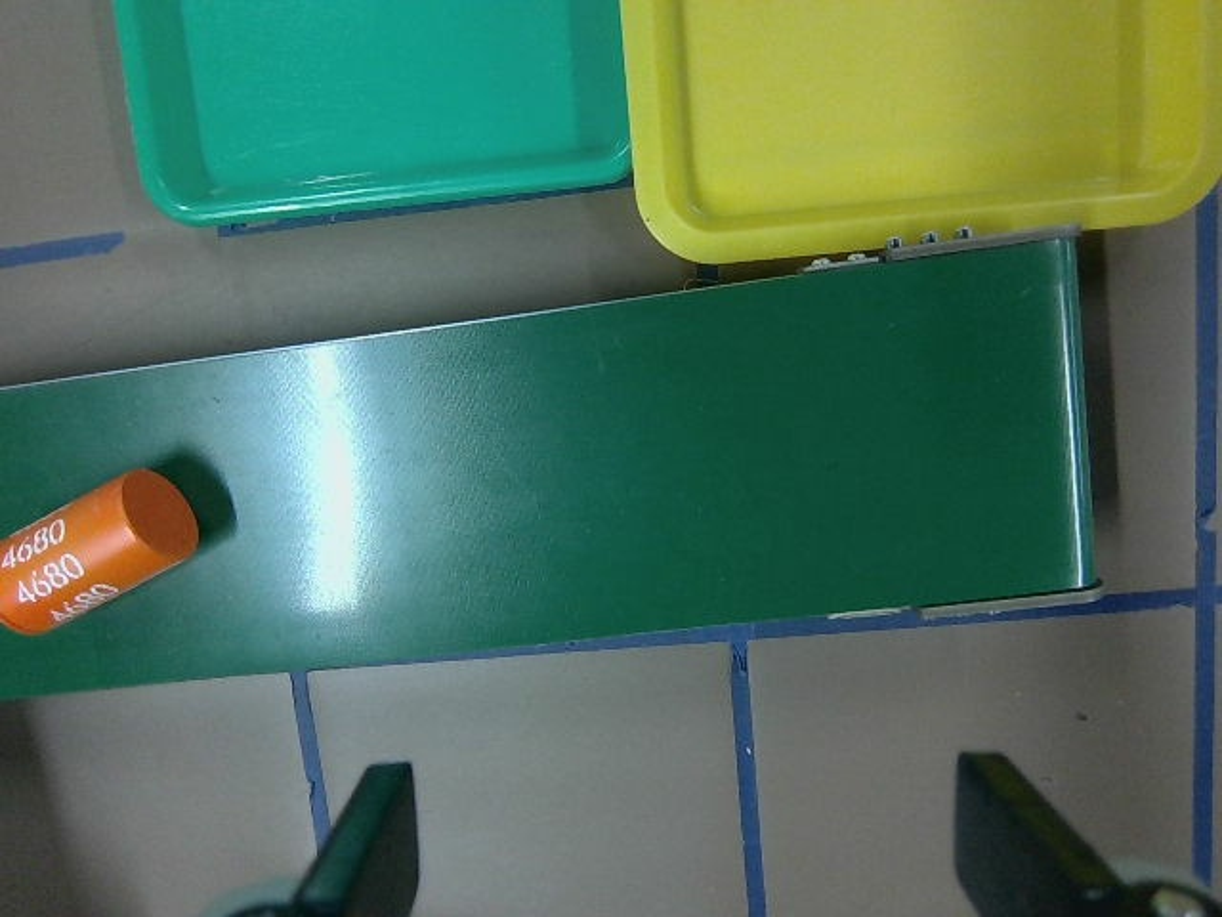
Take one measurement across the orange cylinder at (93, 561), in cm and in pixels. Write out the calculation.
Physical size ≈ 4.7 cm
Opposite edges: (64, 506), (113, 597)
Size in pixels = √((113 - 64)² + (597 - 506)²) = 103 px
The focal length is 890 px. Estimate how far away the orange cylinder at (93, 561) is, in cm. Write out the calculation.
Distance from the camera = focal length × physical size / size in pixels = 890 × 4.7 / 103 = 40.6 cm
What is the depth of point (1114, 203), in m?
0.397
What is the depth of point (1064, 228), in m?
0.364
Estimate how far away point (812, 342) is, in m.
0.380
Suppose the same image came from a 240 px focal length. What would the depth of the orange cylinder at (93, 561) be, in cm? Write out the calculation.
Distance from the camera = focal length × physical size / size in pixels = 240 × 4.7 / 103 = 11.0 cm
